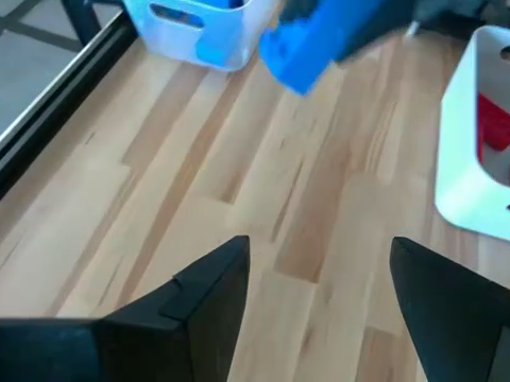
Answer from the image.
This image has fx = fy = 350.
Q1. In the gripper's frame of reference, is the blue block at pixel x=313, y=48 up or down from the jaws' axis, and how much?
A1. 2.6 in up.

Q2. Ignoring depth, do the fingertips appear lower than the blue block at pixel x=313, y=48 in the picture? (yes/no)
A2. Yes.

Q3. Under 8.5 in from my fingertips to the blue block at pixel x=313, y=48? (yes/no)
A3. Yes.

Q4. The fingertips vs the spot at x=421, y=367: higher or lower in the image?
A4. Higher.

